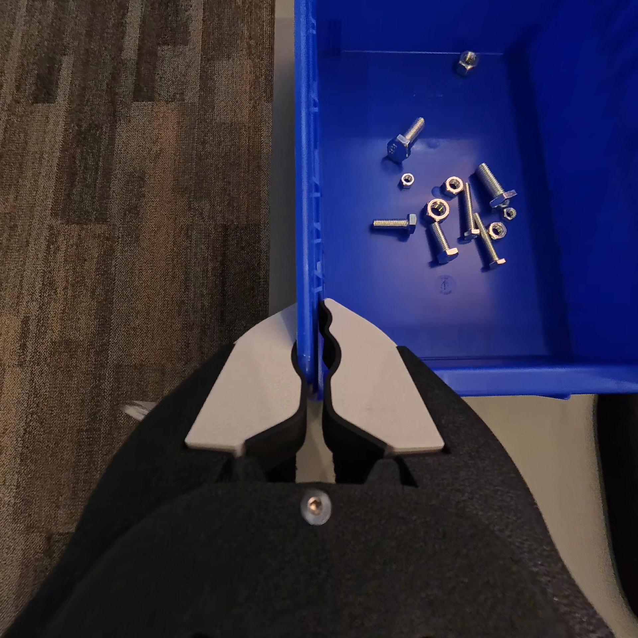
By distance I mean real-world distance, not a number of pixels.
Prompt: Distance of the point at 380,418 relative to the point at 143,423?
Response: Roughly 6.1 cm in a straight line.

Prompt: Distance of the point at 78,417 relative to the point at 515,477?
Response: Roughly 117.9 cm in a straight line.

Prompt: Distance of the point at 542,95 relative to the point at 413,150?
Response: Roughly 11.8 cm in a straight line.

Prompt: how much behind the point at 515,477 is the point at 413,150
Response: by 16.1 cm

Prompt: Is the point at 143,423 less than 2.7 cm from the camera? Yes or no?
Response: no

Prompt: is the point at 542,95 further away than 10 cm from cam
Yes or no?
Response: yes

Prompt: What's the depth to the point at 380,418?
Response: The camera is 7.0 cm from the point at 380,418.

